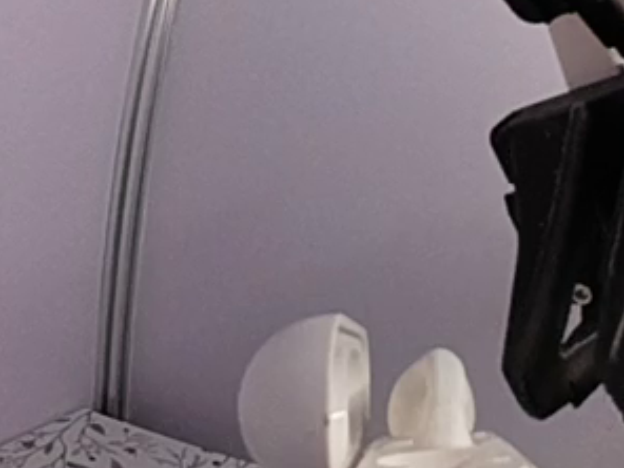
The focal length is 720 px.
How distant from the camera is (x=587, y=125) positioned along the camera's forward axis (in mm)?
162

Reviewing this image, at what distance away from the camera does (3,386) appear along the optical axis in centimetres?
68.7

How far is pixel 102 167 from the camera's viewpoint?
0.802 metres

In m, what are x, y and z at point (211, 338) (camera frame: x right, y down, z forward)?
(-0.117, 0.120, 0.823)

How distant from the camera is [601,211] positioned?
0.497 ft

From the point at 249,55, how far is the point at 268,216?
0.179 metres

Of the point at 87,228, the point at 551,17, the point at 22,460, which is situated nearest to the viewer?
the point at 551,17

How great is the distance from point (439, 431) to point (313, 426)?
18mm

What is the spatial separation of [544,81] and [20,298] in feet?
1.886

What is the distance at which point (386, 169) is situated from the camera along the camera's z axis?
0.740 metres

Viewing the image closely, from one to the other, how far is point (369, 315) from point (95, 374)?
1.161 ft

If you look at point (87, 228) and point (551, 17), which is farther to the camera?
point (87, 228)

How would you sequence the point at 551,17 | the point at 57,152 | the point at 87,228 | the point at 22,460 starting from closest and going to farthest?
the point at 551,17 → the point at 22,460 → the point at 57,152 → the point at 87,228

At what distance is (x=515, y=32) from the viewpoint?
2.249ft

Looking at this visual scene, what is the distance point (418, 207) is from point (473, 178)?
0.064 meters

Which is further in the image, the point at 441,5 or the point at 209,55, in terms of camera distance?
the point at 209,55

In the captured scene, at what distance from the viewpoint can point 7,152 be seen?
25.29 inches

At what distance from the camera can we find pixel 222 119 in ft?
2.632

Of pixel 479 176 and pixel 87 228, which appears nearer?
pixel 479 176

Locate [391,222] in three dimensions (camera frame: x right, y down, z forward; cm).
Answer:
(8.2, -1.2, 74.3)

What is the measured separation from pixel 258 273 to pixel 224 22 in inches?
11.23

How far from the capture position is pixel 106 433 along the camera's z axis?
0.769 metres

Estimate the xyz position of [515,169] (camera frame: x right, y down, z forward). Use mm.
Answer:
(53, -17, 182)
